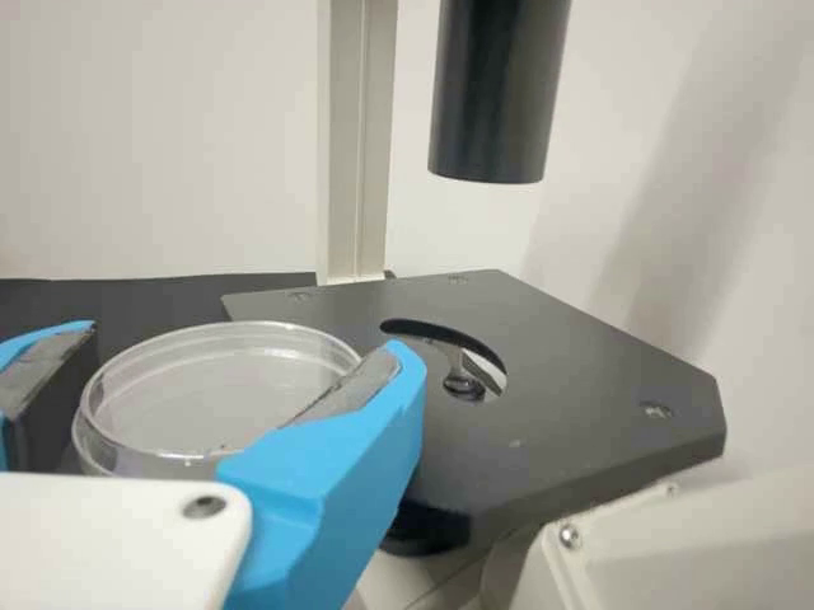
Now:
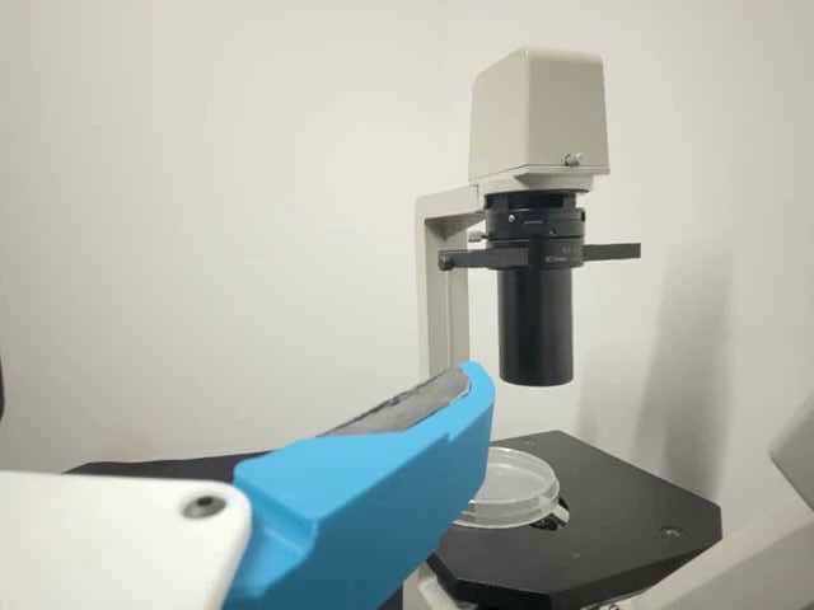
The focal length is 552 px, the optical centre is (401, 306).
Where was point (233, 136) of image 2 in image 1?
out of view
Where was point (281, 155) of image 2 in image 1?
out of view
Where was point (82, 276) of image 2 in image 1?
out of view
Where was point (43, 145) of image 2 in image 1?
out of view
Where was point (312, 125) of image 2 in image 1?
out of view
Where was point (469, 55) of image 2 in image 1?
out of view
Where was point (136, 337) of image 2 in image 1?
out of view
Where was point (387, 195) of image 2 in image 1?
out of view
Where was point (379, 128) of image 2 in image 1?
out of view
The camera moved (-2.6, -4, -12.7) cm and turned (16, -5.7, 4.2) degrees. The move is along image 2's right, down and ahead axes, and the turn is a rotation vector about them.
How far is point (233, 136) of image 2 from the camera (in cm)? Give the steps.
Match in image 1: out of view, so can't triangulate
Depth ≈ 95.4 cm
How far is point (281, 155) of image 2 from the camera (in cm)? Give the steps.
Match in image 1: out of view, so can't triangulate
Depth ≈ 96.9 cm
